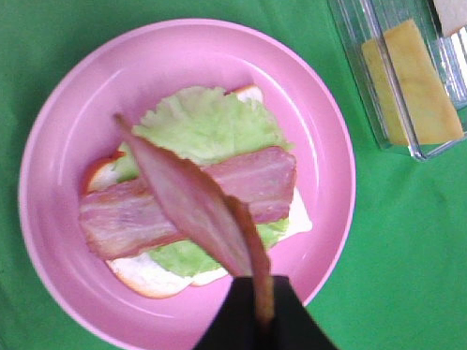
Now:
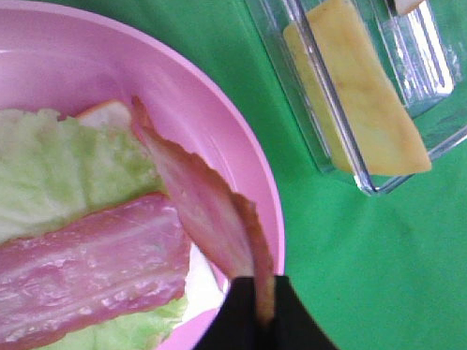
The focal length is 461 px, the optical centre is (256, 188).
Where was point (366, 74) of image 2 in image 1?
[422, 73]
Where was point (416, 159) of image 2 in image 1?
[454, 130]
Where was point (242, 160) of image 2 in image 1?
[330, 131]
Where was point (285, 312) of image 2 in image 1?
on the gripper
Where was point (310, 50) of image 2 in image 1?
[384, 56]
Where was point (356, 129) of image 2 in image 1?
[412, 112]
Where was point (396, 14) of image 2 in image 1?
[442, 36]
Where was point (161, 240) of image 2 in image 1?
[278, 178]
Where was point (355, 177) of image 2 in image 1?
[409, 147]
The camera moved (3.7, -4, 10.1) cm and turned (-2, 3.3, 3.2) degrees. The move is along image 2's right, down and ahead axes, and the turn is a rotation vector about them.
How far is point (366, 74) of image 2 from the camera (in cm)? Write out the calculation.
In image 1: (422, 73)
Lens distortion: small
Corrected for the turn = (422, 73) rotated by (2, -3.3, -3.2) degrees = (387, 50)
Parallax in y = 50 - 74 = -24 px
Pixels from centre = 50 - 188 = -138 px
Depth = (focal length × move down - pixels from centre × move ahead) / parallax = (461 × (-4) - (-138) × 10.1) / (-24) = (-1844 - (-1393.8)) / (-24) = -450.2 / (-24) = 18.8 cm
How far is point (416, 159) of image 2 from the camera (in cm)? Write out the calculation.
In image 1: (454, 130)
Lens distortion: small
Corrected for the turn = (454, 130) rotated by (2, -3.3, -3.2) degrees = (420, 105)
Parallax in y = 105 - 159 = -54 px
Pixels from centre = 105 - 188 = -83 px
Depth = (focal length × move down - pixels from centre × move ahead) / parallax = (461 × (-4) - (-83) × 10.1) / (-54) = (-1844 - (-838.3)) / (-54) = -1005.7 / (-54) = 18.6 cm
